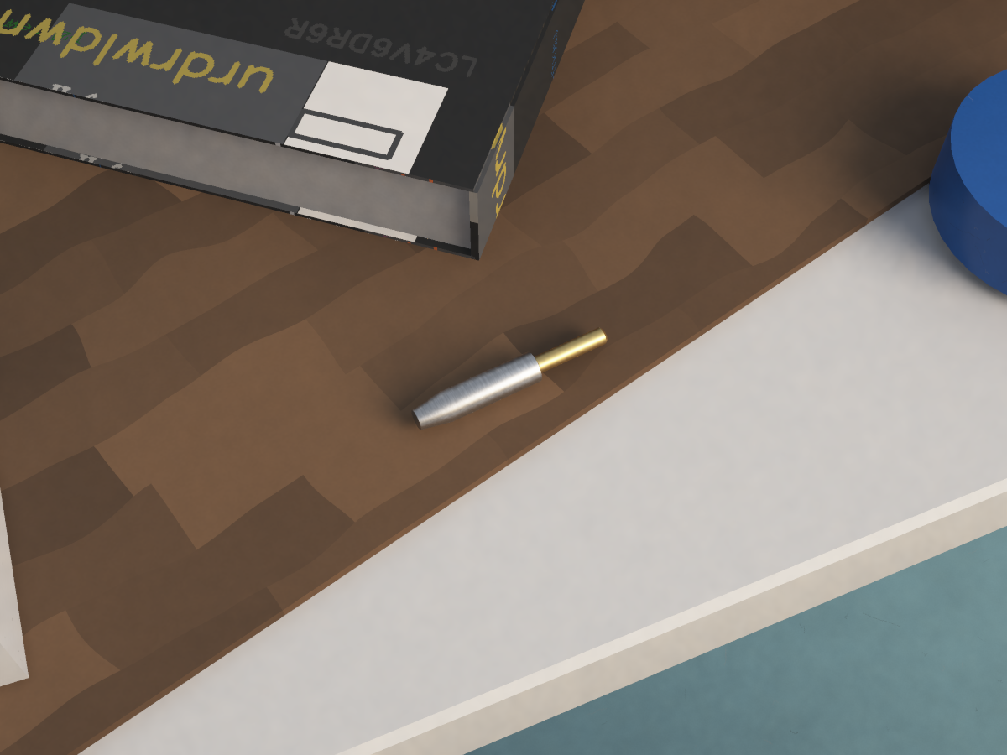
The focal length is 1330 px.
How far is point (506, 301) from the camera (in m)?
0.31
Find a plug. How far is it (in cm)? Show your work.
Location: (500, 382)
Endpoints: (415, 420), (605, 334)
Size in pixels = √((605 - 415)² + (420 - 334)²) = 209 px
Actual size ≈ 4.7 cm
Distance from the camera = focal length × actual size / size in pixels = 1330 × 4.7 / 209 = 29.9 cm
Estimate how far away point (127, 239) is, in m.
0.32
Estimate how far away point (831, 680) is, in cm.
91.6
